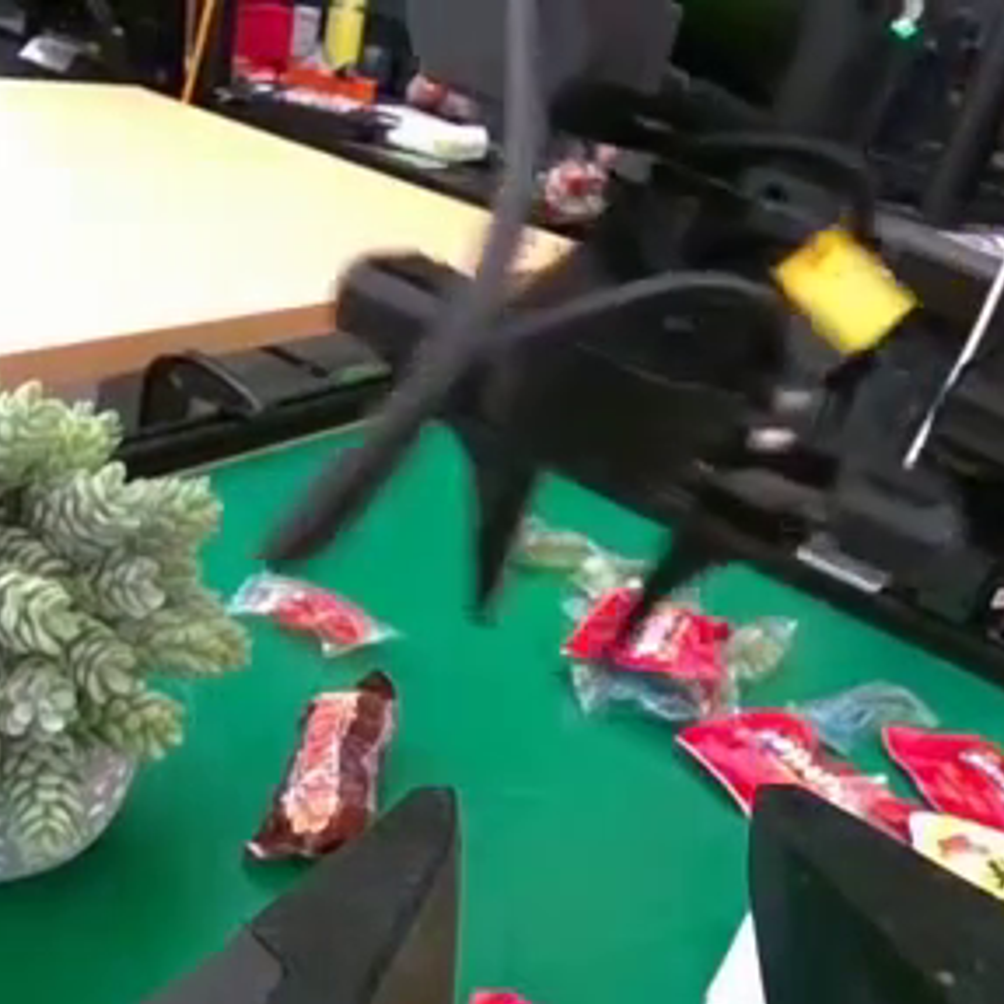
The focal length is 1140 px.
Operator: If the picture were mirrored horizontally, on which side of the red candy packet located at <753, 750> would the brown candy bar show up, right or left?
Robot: Right
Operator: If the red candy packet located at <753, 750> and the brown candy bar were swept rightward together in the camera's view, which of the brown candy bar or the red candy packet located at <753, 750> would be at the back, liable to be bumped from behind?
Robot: The brown candy bar
